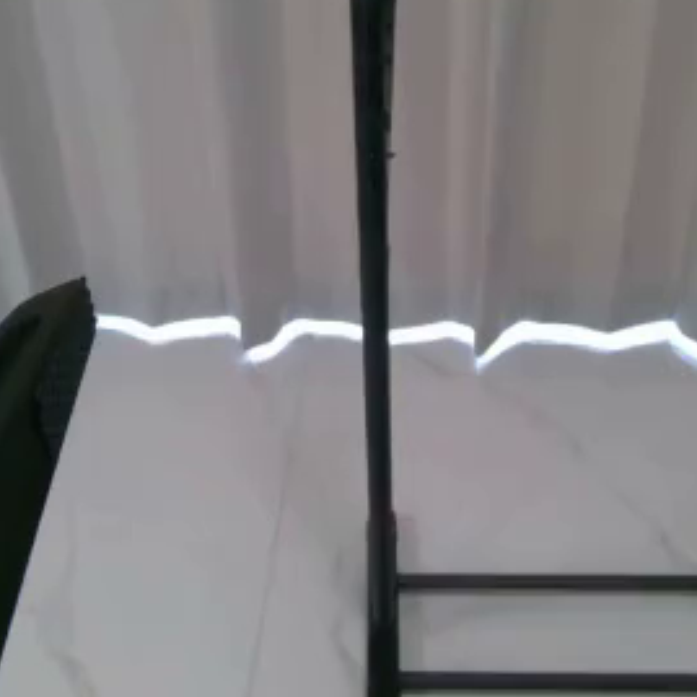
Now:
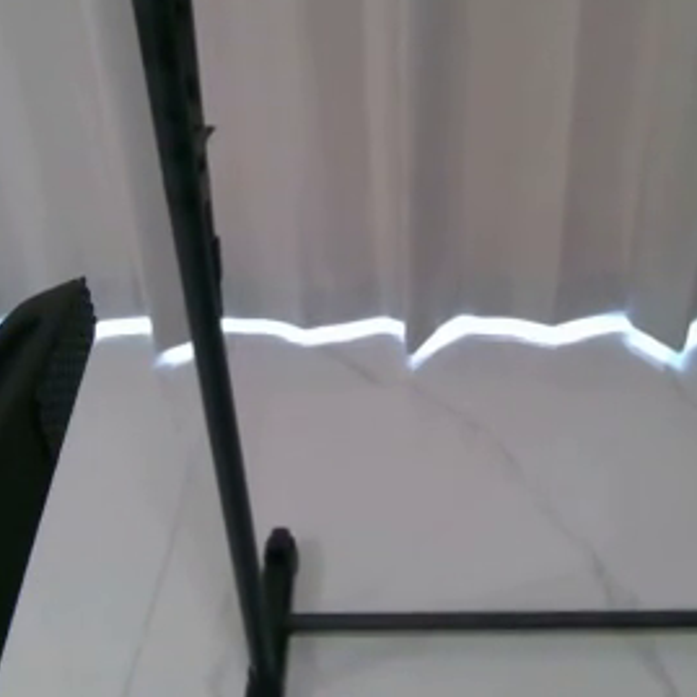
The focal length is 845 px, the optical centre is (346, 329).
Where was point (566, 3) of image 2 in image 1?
[636, 41]
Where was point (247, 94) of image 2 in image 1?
[343, 115]
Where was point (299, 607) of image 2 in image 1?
[404, 569]
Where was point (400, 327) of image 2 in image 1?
[468, 331]
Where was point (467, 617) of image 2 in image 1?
[554, 583]
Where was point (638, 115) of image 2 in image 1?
[696, 141]
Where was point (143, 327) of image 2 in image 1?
[229, 326]
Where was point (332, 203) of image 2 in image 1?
[413, 215]
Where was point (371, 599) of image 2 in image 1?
[465, 567]
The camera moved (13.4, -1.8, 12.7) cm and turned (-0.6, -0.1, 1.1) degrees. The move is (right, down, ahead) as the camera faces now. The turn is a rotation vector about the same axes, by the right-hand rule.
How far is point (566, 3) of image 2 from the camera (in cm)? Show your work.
Same point in image 1: (636, 41)
Lens distortion: small
With the camera's turn undone = (636, 41) rotated by (0.6, 0.1, -1.1) degrees = (633, 25)
Parallax in x = 633 - 566 = 67 px
Pixels from centre = 633 - 346 = 287 px
Depth = (focal length · move right - pixels from centre · move ahead) / parallax = (845 · 13.4 - 287 · 12.7) / 67 = (11323 - 3644.9) / 67 = 7678.1 / 67 = 114.6 cm
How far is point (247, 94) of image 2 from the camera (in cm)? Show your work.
Same point in image 1: (343, 115)
Lens distortion: small
With the camera's turn undone = (343, 115) rotated by (0.6, 0.1, -1.1) degrees = (340, 106)
Parallax in x = 340 - 247 = 93 px
Pixels from centre = 340 - 346 = -6 px
Depth = (focal length · move right - pixels from centre · move ahead) / parallax = (845 · 13.4 - (-6) · 12.7) / 93 = (11323 - (-76.2)) / 93 = 11399.2 / 93 = 122.6 cm
